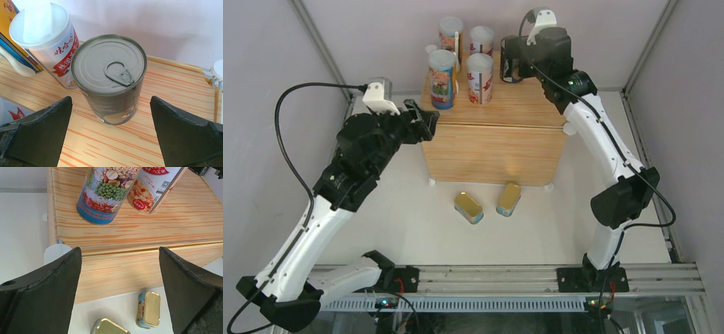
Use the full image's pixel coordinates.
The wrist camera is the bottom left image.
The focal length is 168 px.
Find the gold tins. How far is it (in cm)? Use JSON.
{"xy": [148, 309], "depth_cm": 48.1}
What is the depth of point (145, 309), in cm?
47.8
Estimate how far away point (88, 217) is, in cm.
24.3
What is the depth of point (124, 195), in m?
0.219
